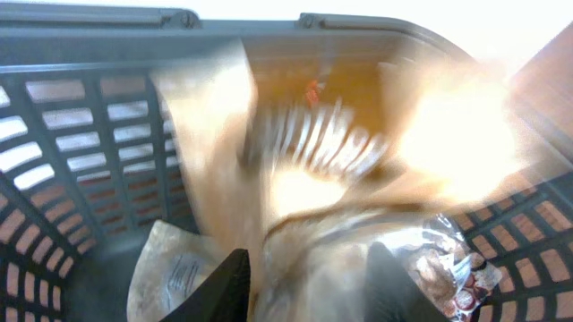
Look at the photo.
### Could you estimate how far the spot at x=320, y=24 is from the camera?
A) 24 cm
B) 17 cm
A

### From this vantage point, how far off is the spot at x=23, y=214?
A) 21 cm
B) 12 cm
A

### What's nearer the camera in this picture, the spot at x=175, y=88 or the spot at x=82, y=250?
A) the spot at x=82, y=250
B) the spot at x=175, y=88
B

### Looking at this photo, what's the depth of the spot at x=531, y=214?
A) 25 cm
B) 43 cm
A

